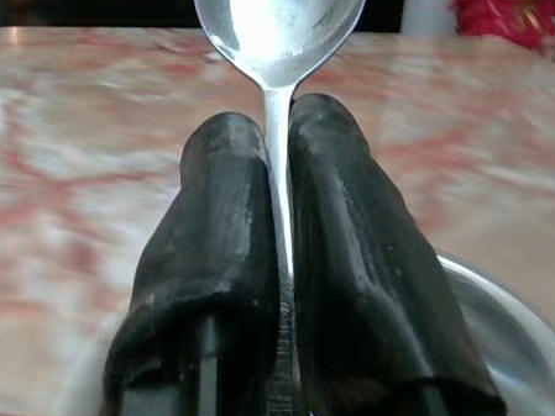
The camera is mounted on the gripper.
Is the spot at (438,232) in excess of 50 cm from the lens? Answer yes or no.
No.
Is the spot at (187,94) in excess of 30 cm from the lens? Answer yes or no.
Yes.
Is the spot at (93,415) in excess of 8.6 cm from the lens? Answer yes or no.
Yes.
